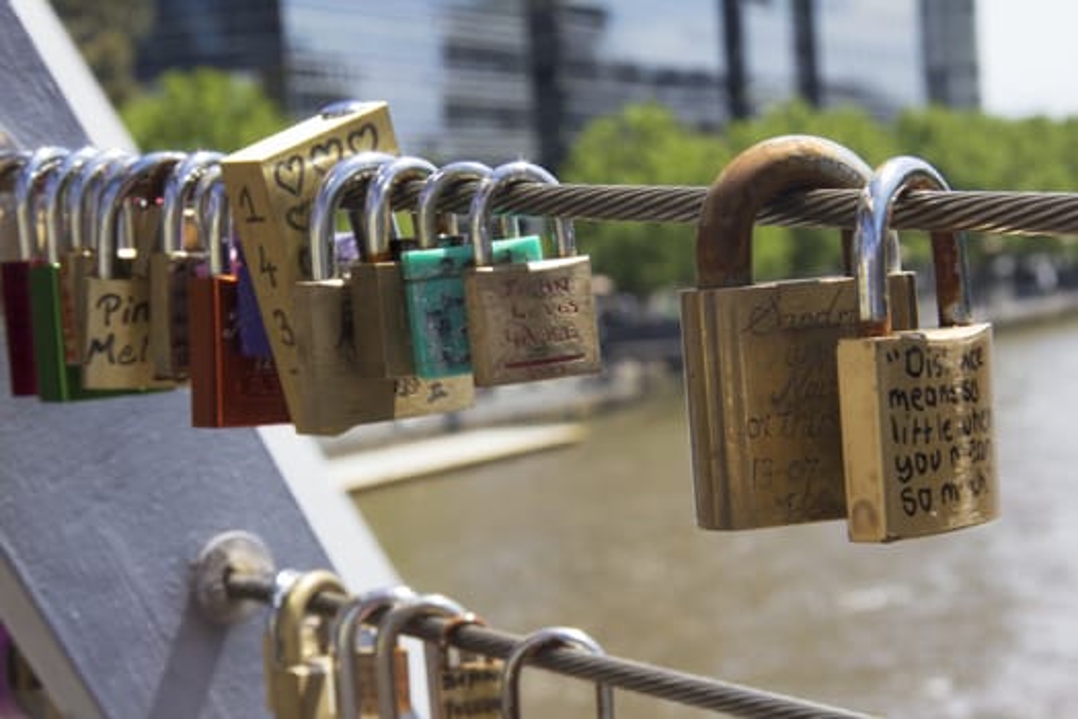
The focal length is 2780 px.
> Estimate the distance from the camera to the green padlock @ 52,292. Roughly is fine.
about 775 mm
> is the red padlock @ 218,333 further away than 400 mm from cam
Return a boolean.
true
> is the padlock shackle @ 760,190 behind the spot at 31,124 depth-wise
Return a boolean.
false
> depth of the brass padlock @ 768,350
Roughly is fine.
about 599 mm
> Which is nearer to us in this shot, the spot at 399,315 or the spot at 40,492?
the spot at 399,315
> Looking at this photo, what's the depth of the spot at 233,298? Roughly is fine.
about 725 mm
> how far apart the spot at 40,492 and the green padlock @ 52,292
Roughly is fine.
about 79 mm
